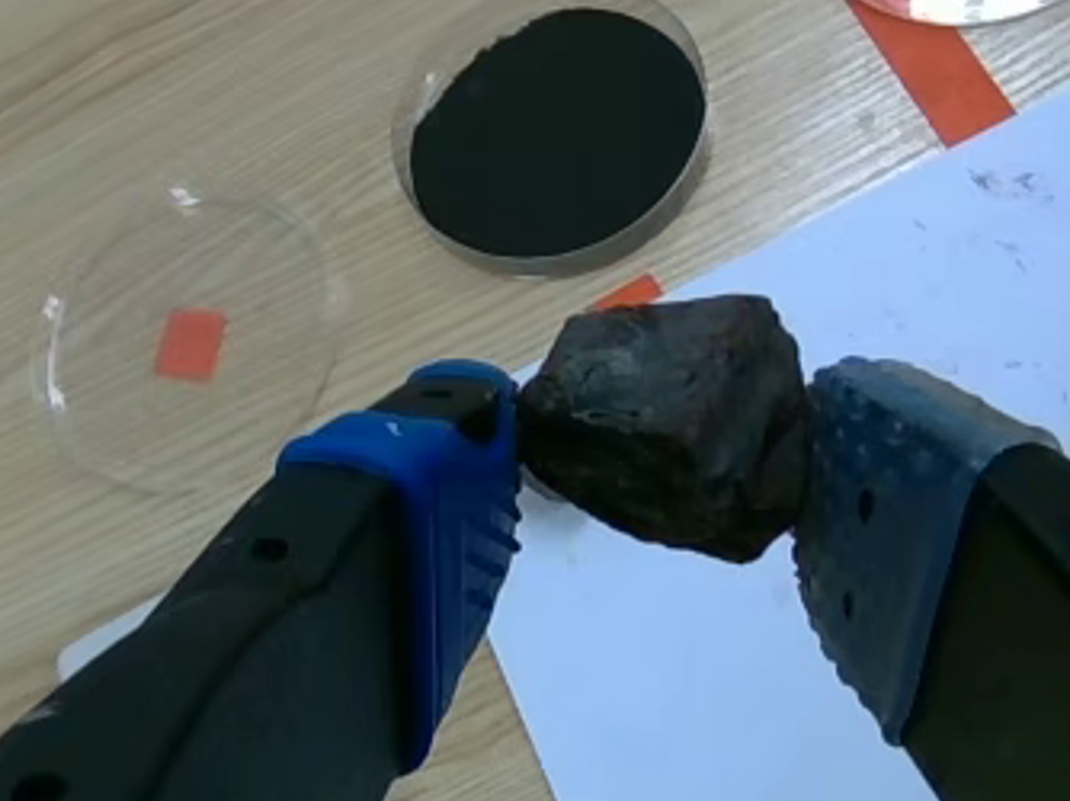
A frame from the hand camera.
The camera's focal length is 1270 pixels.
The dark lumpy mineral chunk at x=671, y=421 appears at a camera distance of 5 inches.
